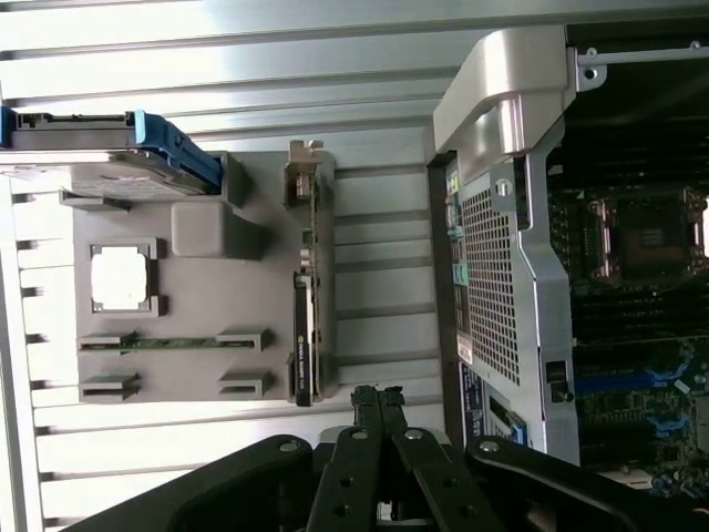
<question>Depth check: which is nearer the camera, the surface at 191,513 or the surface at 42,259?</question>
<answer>surface at 191,513</answer>
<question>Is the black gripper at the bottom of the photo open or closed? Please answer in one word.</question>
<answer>Closed</answer>
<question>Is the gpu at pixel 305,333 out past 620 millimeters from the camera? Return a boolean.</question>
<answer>False</answer>
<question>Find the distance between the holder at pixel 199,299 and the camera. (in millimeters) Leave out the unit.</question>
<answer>365</answer>
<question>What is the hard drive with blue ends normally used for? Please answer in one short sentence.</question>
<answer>It is normally used for storing digital data.</answer>
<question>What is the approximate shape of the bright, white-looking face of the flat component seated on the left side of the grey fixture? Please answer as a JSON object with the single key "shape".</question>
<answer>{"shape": "square"}</answer>
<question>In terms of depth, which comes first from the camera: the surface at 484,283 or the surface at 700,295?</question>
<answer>surface at 484,283</answer>
